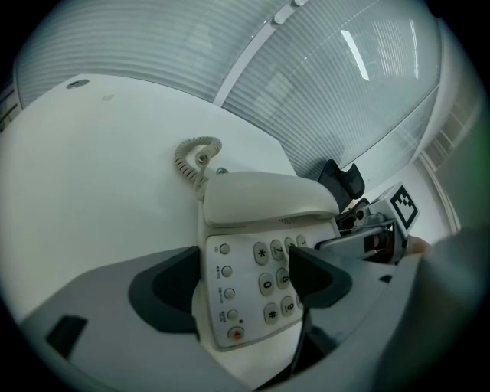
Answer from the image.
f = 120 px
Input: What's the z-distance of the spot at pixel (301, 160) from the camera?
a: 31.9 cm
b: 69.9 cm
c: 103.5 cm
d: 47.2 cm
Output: b: 69.9 cm
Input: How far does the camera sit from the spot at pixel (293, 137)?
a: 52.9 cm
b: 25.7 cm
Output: a: 52.9 cm
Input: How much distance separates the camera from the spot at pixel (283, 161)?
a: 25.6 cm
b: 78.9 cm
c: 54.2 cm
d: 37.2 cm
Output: d: 37.2 cm
